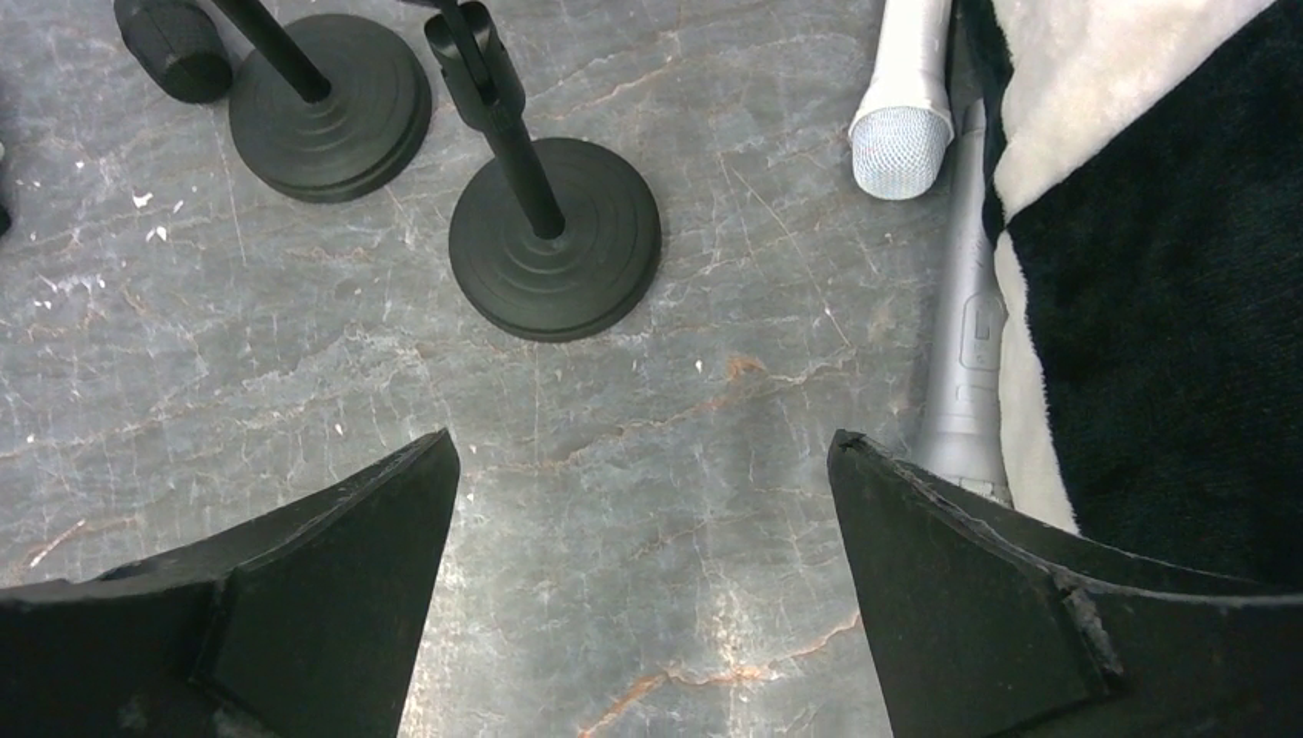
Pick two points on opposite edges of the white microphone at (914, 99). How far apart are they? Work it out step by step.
True span ≈ 3.9 cm
Edges: (862, 99), (947, 99)
Span in the image = 947 − 862 = 85 px
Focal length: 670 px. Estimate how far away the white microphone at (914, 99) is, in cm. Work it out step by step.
Depth = focal length × true span / span in the image = 670 × 3.9 / 85 = 30.7 cm
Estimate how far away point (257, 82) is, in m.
0.369
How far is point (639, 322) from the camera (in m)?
0.349
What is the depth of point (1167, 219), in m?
0.184
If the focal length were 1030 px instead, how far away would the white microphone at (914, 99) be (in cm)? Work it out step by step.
Depth = focal length × true span / span in the image = 1030 × 3.9 / 85 = 47.3 cm
